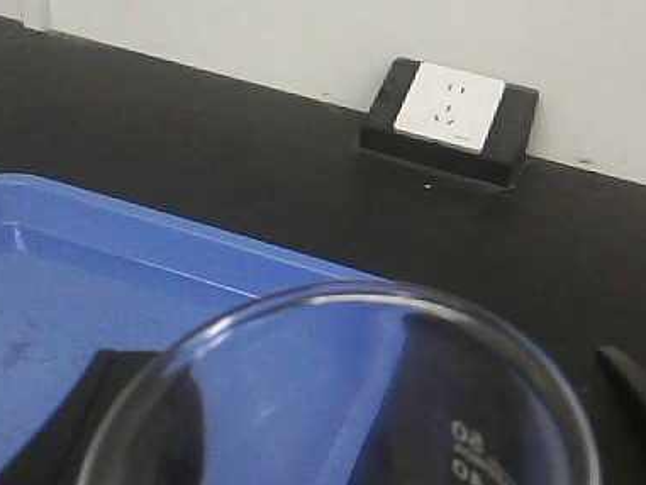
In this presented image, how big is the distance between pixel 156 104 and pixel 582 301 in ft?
1.49

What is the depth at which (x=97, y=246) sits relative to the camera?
0.58m

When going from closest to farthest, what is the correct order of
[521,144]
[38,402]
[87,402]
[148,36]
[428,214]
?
[87,402] → [38,402] → [428,214] → [521,144] → [148,36]

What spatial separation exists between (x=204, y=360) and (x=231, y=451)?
1.5 cm

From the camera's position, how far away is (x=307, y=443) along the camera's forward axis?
12.1 centimetres

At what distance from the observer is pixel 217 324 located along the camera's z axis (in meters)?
0.11

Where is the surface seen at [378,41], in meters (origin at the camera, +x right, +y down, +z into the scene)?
(0.057, -0.204, 0.836)

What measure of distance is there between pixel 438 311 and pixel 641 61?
2.356 ft

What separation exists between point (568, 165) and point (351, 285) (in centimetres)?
74.6

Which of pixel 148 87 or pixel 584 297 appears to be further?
pixel 148 87

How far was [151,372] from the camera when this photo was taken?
0.349 ft

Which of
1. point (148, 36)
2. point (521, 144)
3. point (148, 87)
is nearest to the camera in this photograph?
point (521, 144)

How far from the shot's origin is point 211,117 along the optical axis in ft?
2.68

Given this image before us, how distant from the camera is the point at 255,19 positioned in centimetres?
87.8

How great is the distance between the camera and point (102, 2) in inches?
37.10

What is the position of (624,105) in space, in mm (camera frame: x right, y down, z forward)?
(283, -128, 771)

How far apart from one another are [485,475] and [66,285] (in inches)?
18.67

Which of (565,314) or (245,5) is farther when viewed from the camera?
(245,5)

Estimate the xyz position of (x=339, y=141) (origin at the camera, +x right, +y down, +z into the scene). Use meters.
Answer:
(0.016, -0.097, 0.799)

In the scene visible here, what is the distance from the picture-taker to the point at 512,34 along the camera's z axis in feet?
2.56

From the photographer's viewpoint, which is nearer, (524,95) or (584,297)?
(584,297)

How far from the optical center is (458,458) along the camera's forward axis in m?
0.11

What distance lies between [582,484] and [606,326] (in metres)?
0.52
